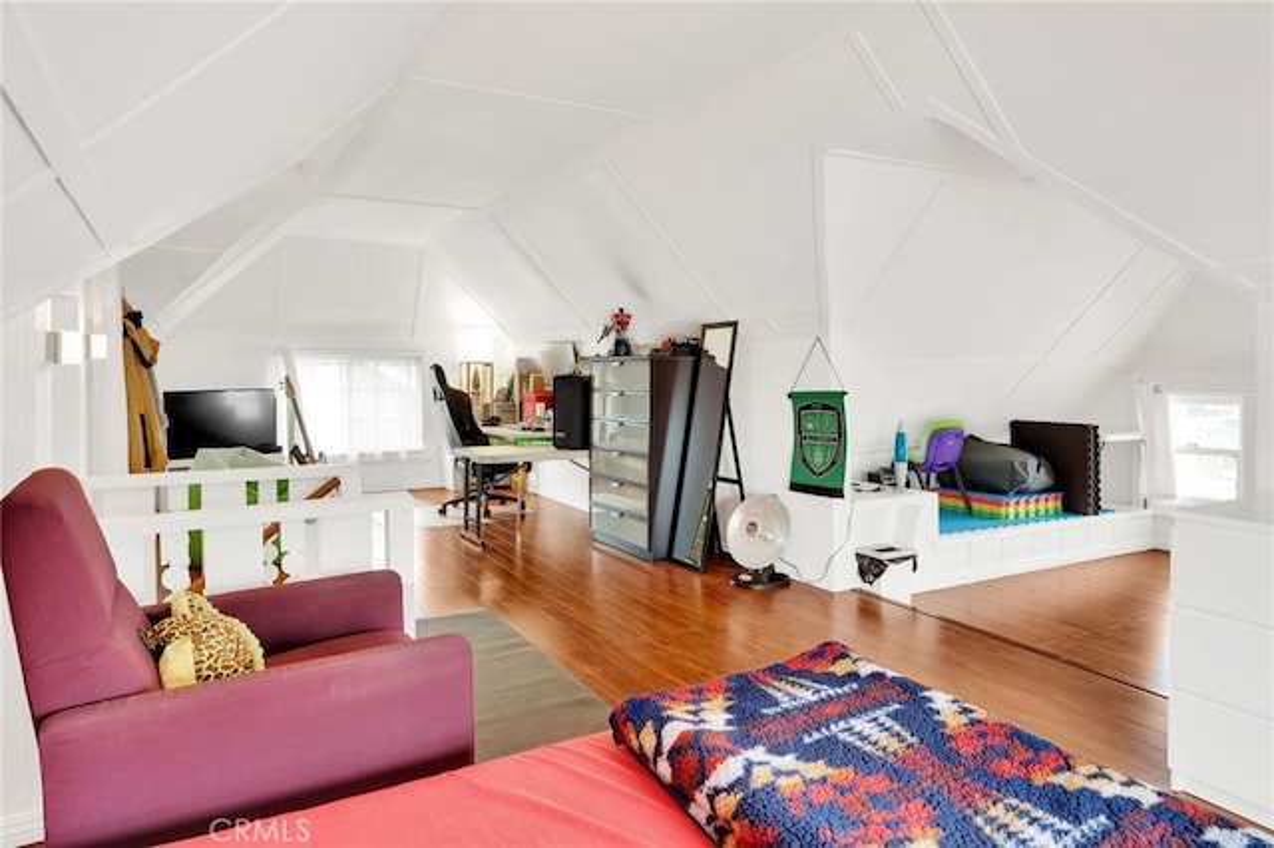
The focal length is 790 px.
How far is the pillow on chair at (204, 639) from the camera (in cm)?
200.2
